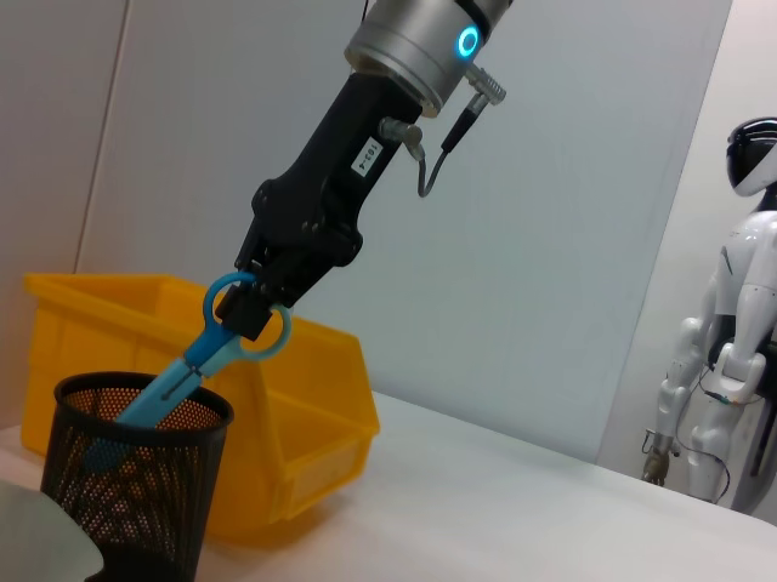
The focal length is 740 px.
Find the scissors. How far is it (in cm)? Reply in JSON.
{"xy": [194, 364], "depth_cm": 37.5}
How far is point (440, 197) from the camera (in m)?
0.872
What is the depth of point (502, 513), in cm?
60.9
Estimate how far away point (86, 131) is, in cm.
53.0
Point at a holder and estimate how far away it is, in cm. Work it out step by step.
Location: (134, 485)
Endpoints: (44, 466), (214, 492)
Apparent size = √((214 - 44)² + (492 - 466)²) = 172 px
Real size ≈ 7.7 cm
Depth = focal length · real size / apparent size = 740 · 7.7 / 172 = 33.1 cm
